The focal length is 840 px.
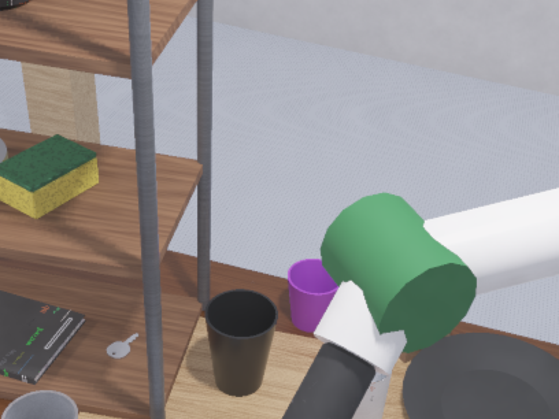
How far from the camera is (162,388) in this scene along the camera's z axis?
94.1 centimetres

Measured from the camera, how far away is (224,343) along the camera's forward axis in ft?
3.159

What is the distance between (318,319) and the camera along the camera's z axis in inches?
43.86

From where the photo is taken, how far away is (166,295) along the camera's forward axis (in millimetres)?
1153

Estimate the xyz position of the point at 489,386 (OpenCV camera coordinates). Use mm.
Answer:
(274, 231, 1058)

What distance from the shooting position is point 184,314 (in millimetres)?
1124

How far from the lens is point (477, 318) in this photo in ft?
7.543

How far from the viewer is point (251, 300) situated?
102.4 centimetres

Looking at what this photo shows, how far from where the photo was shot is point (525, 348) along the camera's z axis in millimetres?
1099

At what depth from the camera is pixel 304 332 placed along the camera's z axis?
113.1 centimetres
